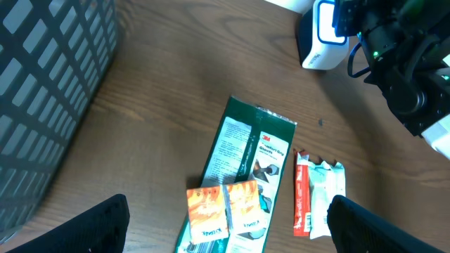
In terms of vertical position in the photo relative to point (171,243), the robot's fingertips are further up.
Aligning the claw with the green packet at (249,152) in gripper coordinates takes 39 mm right and 146 mm down.
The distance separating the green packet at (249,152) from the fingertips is 313 mm.
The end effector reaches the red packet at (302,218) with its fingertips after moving 132 mm right, 246 mm down and 214 mm forward.
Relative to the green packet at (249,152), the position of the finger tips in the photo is lower.
